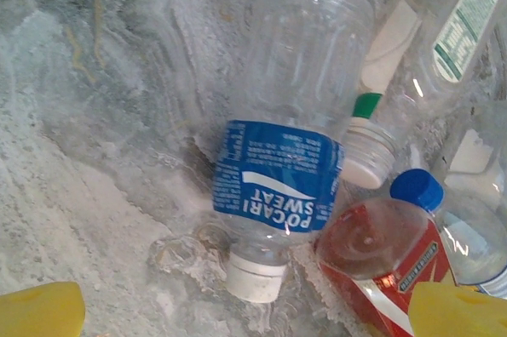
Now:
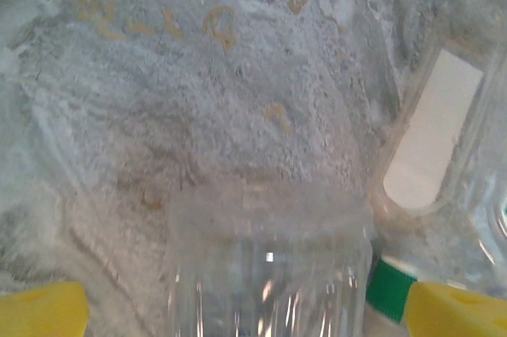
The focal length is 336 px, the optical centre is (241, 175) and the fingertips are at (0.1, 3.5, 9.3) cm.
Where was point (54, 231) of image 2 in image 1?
[160, 5]
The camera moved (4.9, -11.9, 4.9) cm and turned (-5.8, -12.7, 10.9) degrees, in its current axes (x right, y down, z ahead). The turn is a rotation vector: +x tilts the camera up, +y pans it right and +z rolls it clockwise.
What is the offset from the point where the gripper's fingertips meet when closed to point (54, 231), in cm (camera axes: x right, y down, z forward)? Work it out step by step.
In image 1: (160, 5)
Lens distortion: small
With the camera's turn undone = (160, 5) rotated by (5.8, 12.7, -10.9) degrees = (199, -20)
Parallax in y = -20 - 231 = -251 px
Pixels from centre = -20 - 175 = -195 px
Depth = (focal length × move down - pixels from centre × move ahead) / parallax = (336 × (-11.9) - (-195) × 4.9) / (-251) = (-3998.4 - (-955.5)) / (-251) = -3042.9 / (-251) = 12.1 cm
Right of the camera = (x - centre x) × depth / focal length = (54 - 241) × 12.1 / 336 = -6.7 cm
Down from the camera = (y - centre y) × depth / focal length = (231 - 175) × 12.1 / 336 = 2.0 cm
Offset = (right, down, depth) - fingertips = (-6.7, 2.0, 12.1) - (0.1, 3.5, 9.3) = (-6.8, -1.5, 2.8) cm
Between the fingers? no
